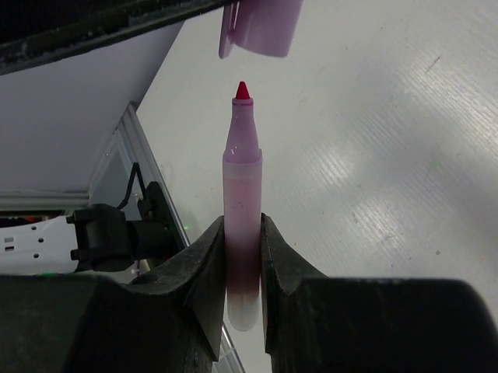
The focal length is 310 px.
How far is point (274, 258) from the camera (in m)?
0.091
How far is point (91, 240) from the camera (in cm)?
39.2
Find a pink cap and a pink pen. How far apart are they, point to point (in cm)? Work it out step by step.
Pink cap: at (260, 26), depth ≈ 7.4 cm
Pink pen: at (243, 155), depth ≈ 10.1 cm
Offset across the image ≈ 3.0 cm
Depth offset = 10.1 - 7.4 = 2.7 cm
Straight-line distance = √(offset across the image² + depth offset²) = √(3.0² + 2.7²) = 4.0 cm
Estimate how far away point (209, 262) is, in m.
0.090
